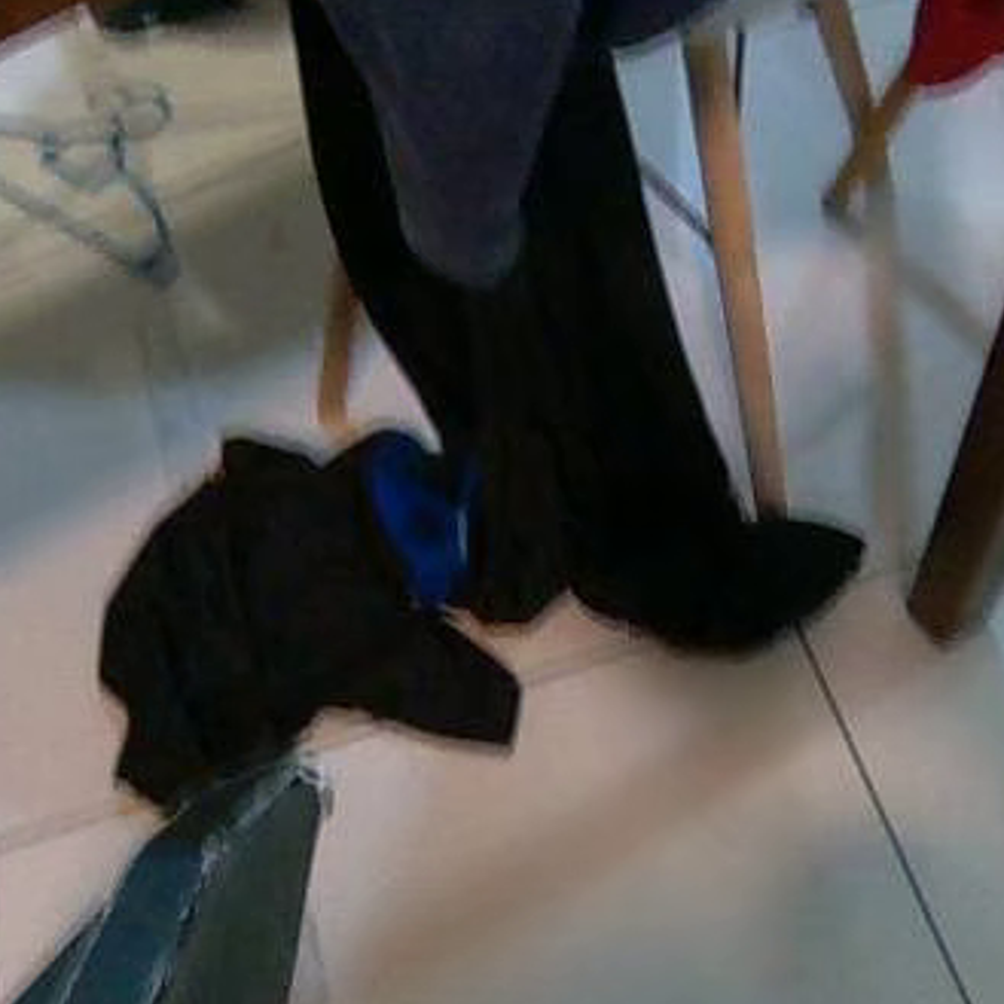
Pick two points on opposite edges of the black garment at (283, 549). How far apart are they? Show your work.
Real size ≈ 20.9 cm
Endpoints: (264, 443), (314, 714)
Size in the image = √((314 - 264)² + (714 - 443)²) = 276 px
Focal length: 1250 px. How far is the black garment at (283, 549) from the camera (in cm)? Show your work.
Depth = focal length × real size / size in the image = 1250 × 20.9 / 276 = 94.7 cm
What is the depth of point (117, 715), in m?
0.899
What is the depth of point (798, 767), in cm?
84.6
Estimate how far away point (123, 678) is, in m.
0.888
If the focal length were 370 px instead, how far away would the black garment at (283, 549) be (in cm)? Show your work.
Depth = focal length × real size / size in the image = 370 × 20.9 / 276 = 28.0 cm
